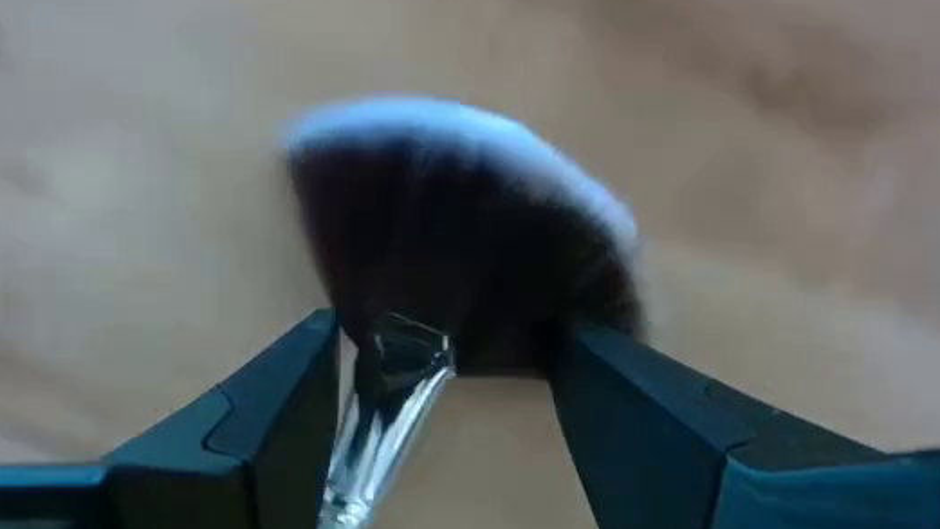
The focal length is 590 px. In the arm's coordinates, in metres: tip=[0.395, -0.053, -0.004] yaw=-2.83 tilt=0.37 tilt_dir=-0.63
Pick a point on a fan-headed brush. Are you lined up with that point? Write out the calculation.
Fan-headed brush: pixel (455, 242)
Where the gripper would land: (455, 338)
Error right in the image ≈ 0.000 m
Error up in the image ≈ 0.018 m
Image right, in the arm's axes = (cos(yaw), sin(yaw)) = (cos(-2.83), sin(-2.83)) = (-0.952, -0.307)
Image up, in the arm's axes = (-sin(yaw), cos(yaw)) = (0.307, -0.952)
Move = error right × image right + error up × image up = 0.000 × (-0.952, -0.307) + 0.018 × (0.307, -0.952) = (0.006, -0.017) m
New position = tip + move = (0.395, -0.053) + (0.006, -0.017) = (0.401, -0.070) m
Length of the move = √(0.006² + (-0.017)²) = 0.018 m
Lined up (within 0.02 m)? 0.018 < 0.02, so yes
